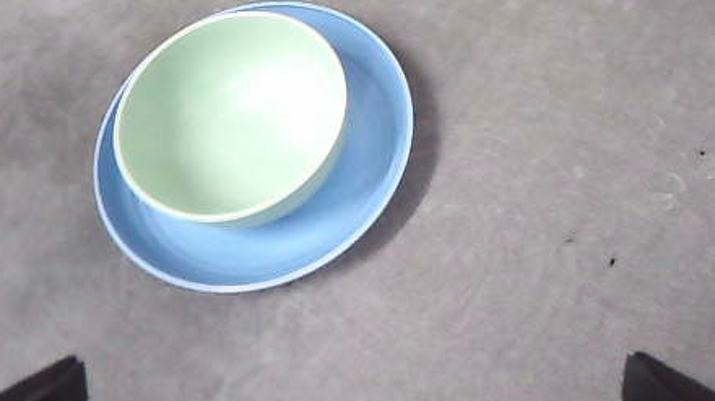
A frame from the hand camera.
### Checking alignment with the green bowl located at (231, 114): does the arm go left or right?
Left

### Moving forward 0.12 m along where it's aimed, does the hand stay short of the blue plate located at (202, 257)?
Yes

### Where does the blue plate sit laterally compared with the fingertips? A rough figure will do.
0.09 m to the left

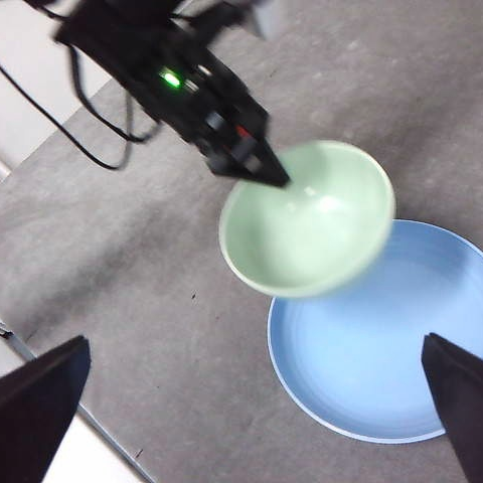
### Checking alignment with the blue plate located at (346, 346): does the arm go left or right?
Right

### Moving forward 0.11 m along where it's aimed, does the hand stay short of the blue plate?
Yes

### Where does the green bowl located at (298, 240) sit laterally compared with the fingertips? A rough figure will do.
0.04 m to the right

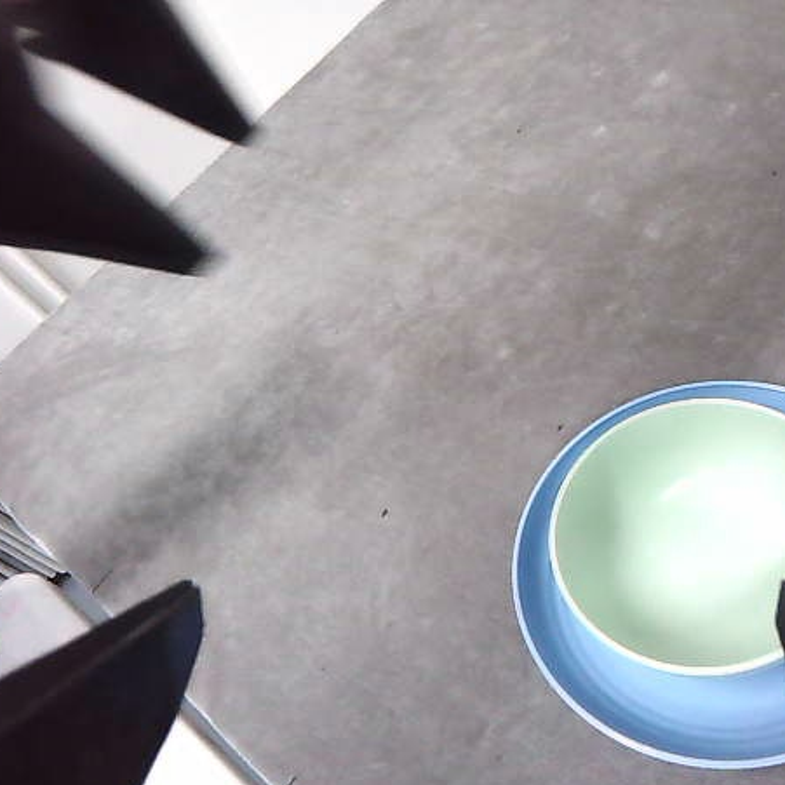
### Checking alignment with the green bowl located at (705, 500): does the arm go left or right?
Right

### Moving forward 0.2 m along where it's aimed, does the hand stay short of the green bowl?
Yes

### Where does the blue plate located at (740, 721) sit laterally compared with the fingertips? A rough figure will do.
0.11 m to the right

